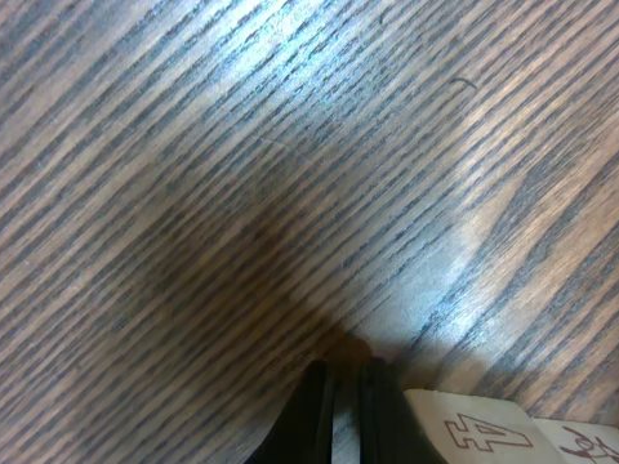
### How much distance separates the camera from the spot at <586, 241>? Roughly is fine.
Its depth is about 0.09 m.

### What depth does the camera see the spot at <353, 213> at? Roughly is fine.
Depth: 0.09 m.

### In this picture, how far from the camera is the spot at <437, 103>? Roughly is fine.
Roughly 0.09 m.

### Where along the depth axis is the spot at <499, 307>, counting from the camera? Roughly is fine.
That's 0.09 m.

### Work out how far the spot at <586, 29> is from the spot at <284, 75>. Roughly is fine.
Estimated: 0.06 m.

